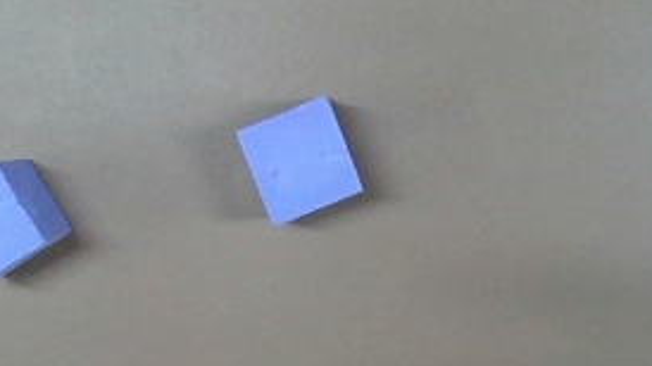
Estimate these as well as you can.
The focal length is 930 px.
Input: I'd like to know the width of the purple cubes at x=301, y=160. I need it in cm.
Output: That'd be about 6.0 cm.
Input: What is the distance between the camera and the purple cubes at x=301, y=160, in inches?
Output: 21.9 in or so.
